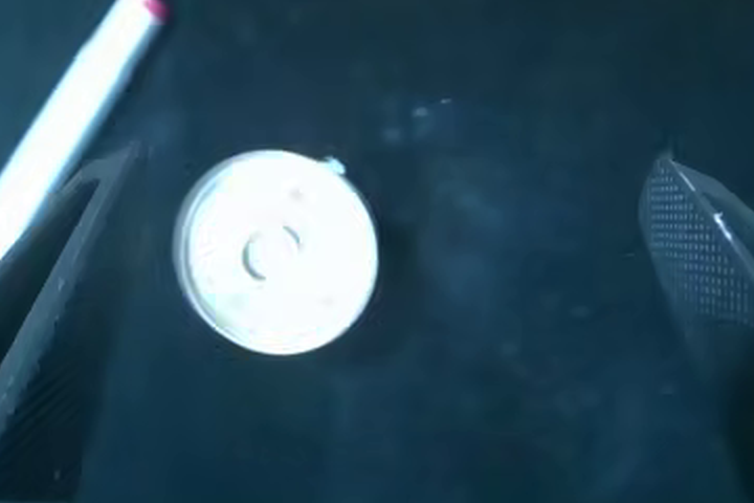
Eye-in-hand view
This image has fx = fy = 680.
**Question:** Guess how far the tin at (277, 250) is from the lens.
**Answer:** 0.224m

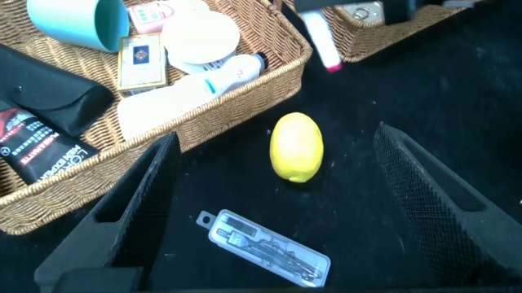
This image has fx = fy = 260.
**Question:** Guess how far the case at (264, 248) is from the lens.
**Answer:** 0.270m

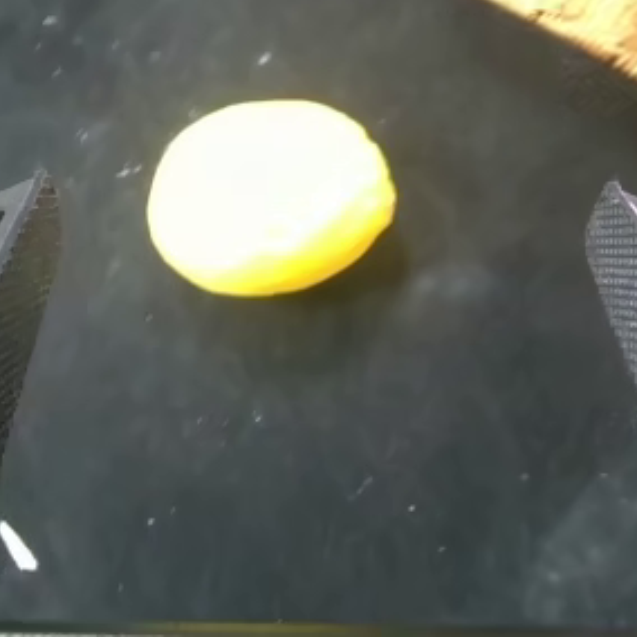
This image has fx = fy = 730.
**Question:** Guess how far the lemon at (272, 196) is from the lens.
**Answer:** 0.230m

